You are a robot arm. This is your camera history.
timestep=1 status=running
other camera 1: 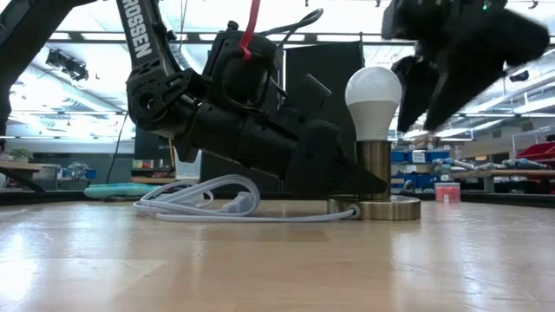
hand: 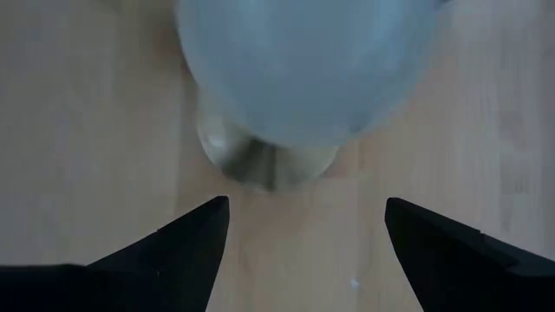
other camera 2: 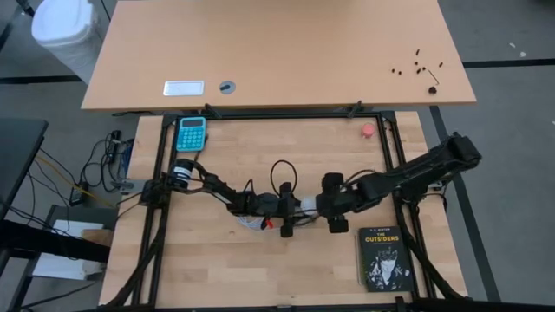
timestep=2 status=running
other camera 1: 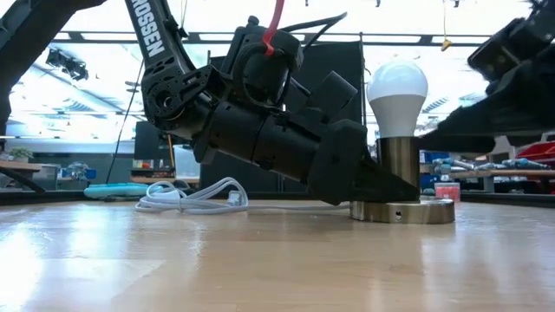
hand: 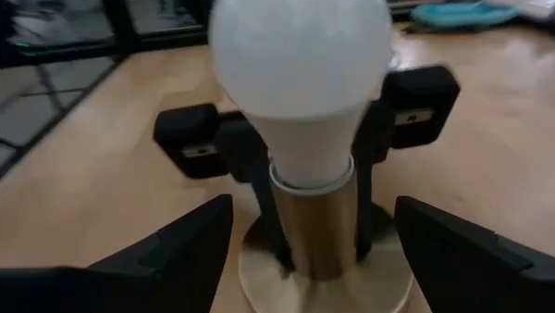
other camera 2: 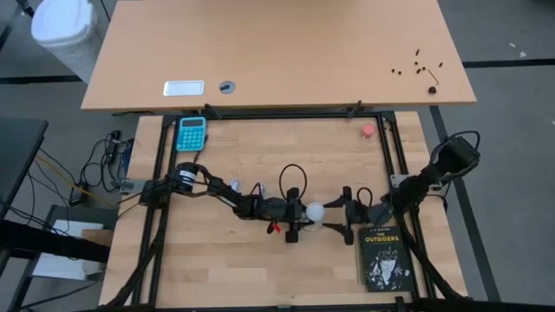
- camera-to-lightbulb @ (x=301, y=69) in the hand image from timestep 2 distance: 8.5 cm
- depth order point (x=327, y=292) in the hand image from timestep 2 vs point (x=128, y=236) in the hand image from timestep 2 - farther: point (x=128, y=236) in the hand image from timestep 2
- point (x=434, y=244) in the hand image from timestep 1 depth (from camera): 7.5 cm
